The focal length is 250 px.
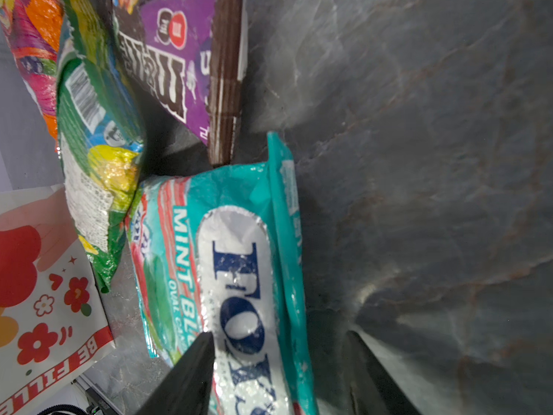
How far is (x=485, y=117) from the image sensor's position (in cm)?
6.6

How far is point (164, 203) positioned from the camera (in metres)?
0.111

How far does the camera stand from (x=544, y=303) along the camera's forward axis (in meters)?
0.068

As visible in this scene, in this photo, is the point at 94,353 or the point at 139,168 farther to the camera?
the point at 94,353

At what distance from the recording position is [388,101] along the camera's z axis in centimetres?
7.9

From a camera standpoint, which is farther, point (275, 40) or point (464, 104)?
point (275, 40)

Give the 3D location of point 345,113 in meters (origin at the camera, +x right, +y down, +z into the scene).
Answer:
(0.024, -0.031, 0.088)

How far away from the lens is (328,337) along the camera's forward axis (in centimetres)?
11.5

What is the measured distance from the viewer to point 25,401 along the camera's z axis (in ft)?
0.777

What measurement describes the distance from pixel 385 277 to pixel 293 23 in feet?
0.309

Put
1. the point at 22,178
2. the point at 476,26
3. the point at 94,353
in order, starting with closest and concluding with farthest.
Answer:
1. the point at 476,26
2. the point at 94,353
3. the point at 22,178

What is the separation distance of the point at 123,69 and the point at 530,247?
0.189 m

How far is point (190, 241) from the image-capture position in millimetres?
99

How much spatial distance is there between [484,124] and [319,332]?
9.7 centimetres

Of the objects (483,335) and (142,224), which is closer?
(483,335)

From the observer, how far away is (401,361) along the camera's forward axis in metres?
0.096

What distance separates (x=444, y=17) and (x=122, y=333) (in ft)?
1.255

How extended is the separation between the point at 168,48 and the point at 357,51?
73mm

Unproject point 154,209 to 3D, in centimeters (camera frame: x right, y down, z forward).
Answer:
(-5.7, 0.1, 11.6)

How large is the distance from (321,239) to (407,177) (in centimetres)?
4.0

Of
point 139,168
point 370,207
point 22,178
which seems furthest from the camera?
point 22,178

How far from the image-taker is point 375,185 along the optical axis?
0.087m

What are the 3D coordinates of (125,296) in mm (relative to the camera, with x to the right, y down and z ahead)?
(-161, 89, 269)
